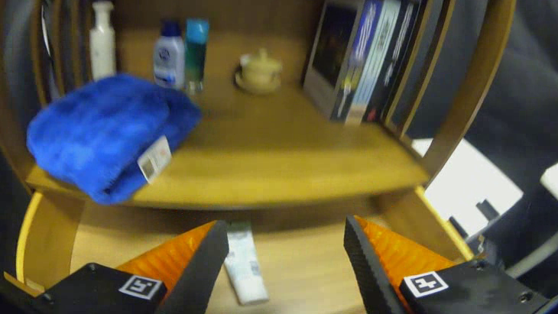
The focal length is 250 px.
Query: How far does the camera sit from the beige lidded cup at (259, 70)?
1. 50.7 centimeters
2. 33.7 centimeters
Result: 1. 50.7 centimeters
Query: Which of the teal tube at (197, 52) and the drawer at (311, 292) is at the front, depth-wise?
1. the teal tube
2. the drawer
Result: 2. the drawer
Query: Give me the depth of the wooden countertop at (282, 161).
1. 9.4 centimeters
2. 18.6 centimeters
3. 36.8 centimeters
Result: 3. 36.8 centimeters
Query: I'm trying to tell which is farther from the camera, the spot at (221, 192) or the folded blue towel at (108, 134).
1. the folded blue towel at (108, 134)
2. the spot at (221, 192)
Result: 2. the spot at (221, 192)
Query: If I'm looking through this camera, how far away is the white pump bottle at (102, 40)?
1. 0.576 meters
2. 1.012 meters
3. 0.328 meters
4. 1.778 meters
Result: 3. 0.328 meters
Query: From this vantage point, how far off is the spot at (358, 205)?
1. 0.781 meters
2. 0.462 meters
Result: 2. 0.462 meters
